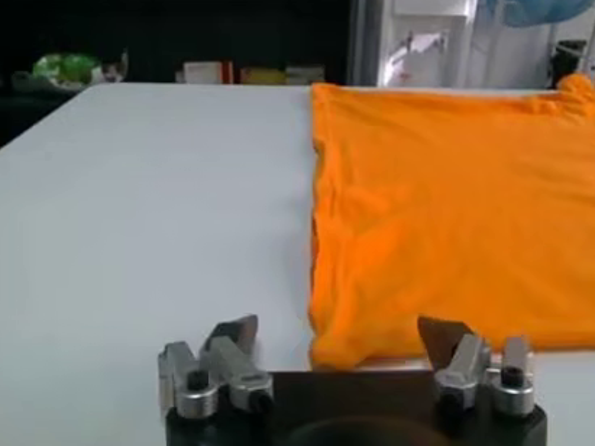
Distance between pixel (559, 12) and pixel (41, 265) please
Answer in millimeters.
1592 mm.
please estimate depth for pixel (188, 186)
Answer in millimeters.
379 mm.
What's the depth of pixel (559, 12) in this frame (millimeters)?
1392 mm.
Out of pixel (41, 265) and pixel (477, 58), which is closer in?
Pixel (41, 265).
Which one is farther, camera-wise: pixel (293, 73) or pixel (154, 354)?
Pixel (293, 73).
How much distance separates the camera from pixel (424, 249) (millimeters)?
304 mm.
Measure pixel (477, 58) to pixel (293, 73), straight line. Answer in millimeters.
706 mm.
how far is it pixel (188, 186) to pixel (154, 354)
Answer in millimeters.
177 mm.
